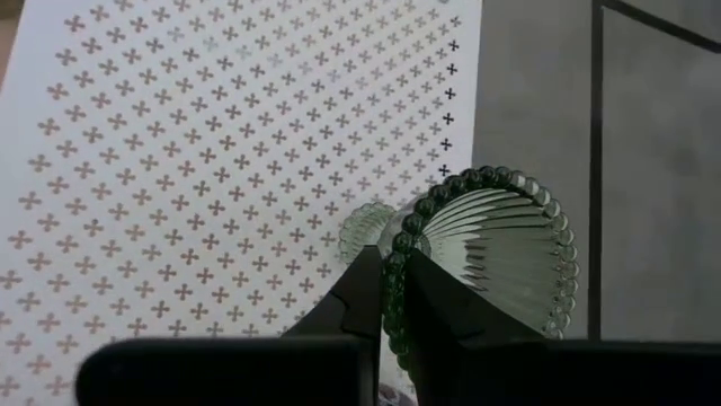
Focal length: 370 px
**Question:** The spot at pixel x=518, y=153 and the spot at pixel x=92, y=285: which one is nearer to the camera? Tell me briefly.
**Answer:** Going with the spot at pixel x=92, y=285.

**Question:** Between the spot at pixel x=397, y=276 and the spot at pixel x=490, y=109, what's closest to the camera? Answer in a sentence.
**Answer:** The spot at pixel x=397, y=276 is the nearer one.

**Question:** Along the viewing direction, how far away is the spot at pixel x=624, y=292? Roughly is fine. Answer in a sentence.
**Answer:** Its depth is about 5 feet.

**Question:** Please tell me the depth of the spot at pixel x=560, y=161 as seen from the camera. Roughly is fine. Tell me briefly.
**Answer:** About 5 feet from the camera.

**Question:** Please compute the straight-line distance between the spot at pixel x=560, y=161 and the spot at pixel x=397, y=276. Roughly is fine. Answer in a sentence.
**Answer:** That's roughly 5 feet.

